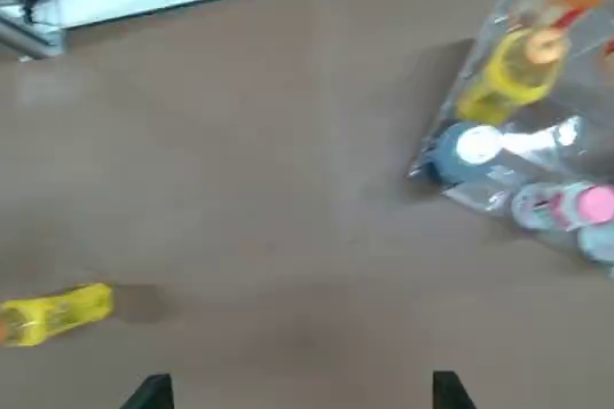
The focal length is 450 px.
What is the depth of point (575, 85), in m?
0.498
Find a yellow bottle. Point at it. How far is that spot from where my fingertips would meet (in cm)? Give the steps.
Where the fingertips would meet: pixel (307, 376), depth ~ 15.6 cm
Yellow bottle: pixel (23, 322), depth ~ 55.8 cm
Ahead = object depth - fingertip depth = 55.8 - 15.6 = 40.2 cm
Right of the fingertips ~ -38.2 cm
Down from the fingertips ~ 7.5 cm
Total distance = sqrt(ahead**2 + right**2 + down**2) = sqrt(40.2**2 + (-38.2)**2 + 7.5**2) = 56.0 cm
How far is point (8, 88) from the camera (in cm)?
74.5
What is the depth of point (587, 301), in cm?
67.0
